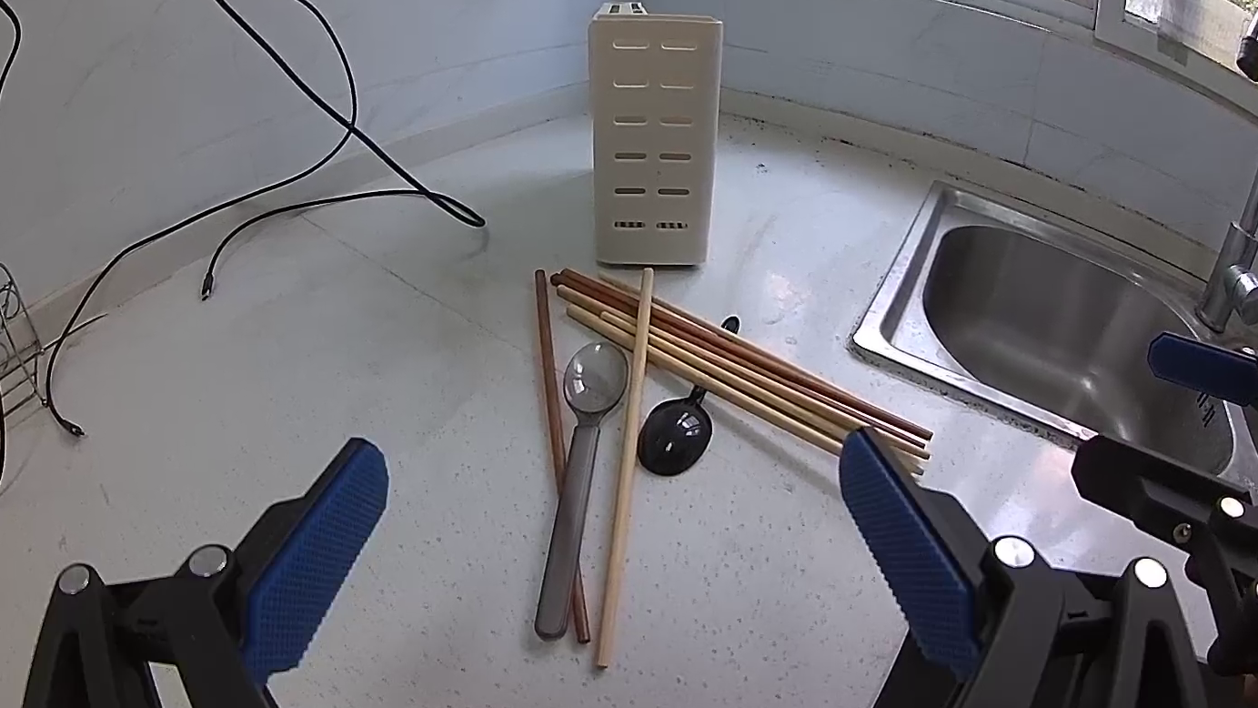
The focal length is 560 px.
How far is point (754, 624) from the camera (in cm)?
17.4
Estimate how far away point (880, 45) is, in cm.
58.9
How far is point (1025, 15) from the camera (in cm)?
48.8
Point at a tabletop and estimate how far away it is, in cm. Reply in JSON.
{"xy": [350, 361], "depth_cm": 29.7}
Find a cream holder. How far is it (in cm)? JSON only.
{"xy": [656, 137], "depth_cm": 33.1}
